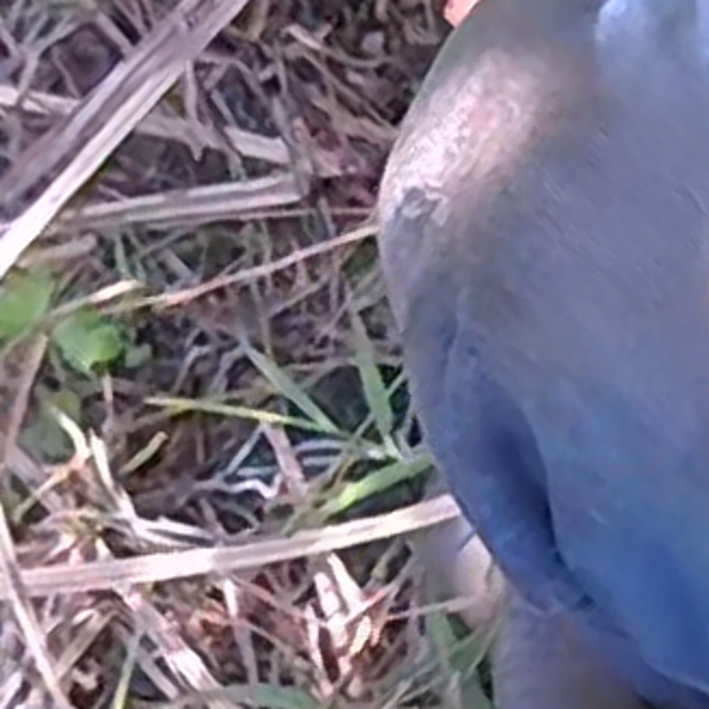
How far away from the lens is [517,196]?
208 millimetres

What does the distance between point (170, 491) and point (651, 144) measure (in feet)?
1.609

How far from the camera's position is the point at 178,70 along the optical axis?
675mm

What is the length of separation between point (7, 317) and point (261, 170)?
0.566 feet

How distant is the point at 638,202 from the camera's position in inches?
7.87

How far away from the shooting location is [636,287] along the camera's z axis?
0.660ft

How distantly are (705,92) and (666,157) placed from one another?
11 millimetres

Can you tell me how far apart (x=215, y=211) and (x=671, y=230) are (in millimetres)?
510

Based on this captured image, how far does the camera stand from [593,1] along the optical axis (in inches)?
8.81

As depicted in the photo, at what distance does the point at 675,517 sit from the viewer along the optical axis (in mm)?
223

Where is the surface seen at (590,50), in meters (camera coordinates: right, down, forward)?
(0.035, -0.045, 0.214)

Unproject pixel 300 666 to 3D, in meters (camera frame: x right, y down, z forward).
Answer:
(-0.024, 0.142, 0.665)

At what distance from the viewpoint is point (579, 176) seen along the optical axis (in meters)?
0.202

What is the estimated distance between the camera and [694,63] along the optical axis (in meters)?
0.202

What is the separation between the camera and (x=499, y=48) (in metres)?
0.228

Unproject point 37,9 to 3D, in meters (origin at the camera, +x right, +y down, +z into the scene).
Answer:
(-0.166, -0.182, 0.782)
